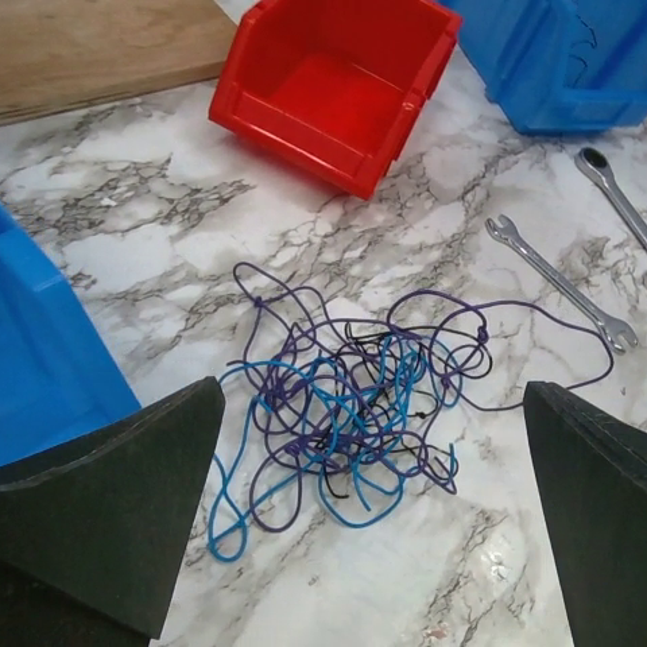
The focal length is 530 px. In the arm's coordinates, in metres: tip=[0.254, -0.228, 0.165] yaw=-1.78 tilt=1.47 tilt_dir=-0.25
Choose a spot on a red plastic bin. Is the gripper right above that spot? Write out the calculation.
Red plastic bin: pixel (328, 81)
Spot straight below the gripper: (292, 519)
Error right in the image ≈ -0.013 m (as if seen from straight overhead; perspective puts the point's pixel right of the landing spot)
Error up in the image ≈ 0.349 m
Image right, in the arm's axes = (cos(yaw), sin(yaw)) = (cos(-1.78), sin(-1.78)) = (-0.208, -0.978)
Image up, in the arm's axes = (-sin(yaw), cos(yaw)) = (0.978, -0.208)
Move = error right × image right + error up × image up = -0.013 × (-0.208, -0.978) + 0.349 × (0.978, -0.208) = (0.344, -0.060) m
Target = tip + move = (0.254, -0.228) + (0.344, -0.060) = (0.598, -0.288) m
Length of the move = √(0.344² + (-0.060)²) = 0.349 m
Lined up (within 0.02 m)? 0.349 ≥ 0.02, so no
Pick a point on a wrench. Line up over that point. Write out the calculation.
Wrench: pixel (612, 329)
Spot straight below the gripper: (292, 519)
Error right in the image ≈ 0.230 m
Error up in the image ≈ 0.160 m
Image right, in the arm's axes = (cos(yaw), sin(yaw)) = (cos(-1.78), sin(-1.78)) = (-0.208, -0.978)
Image up, in the arm's axes = (-sin(yaw), cos(yaw)) = (0.978, -0.208)
Move = error right × image right + error up × image up = 0.230 × (-0.208, -0.978) + 0.160 × (0.978, -0.208) = (0.109, -0.258) m
Target = tip + move = (0.254, -0.228) + (0.109, -0.258) = (0.363, -0.486) m
Length of the move = √(0.109² + (-0.258)²) = 0.280 m
Lined up already (within 0.02 m)? 0.280 ≥ 0.02, so no
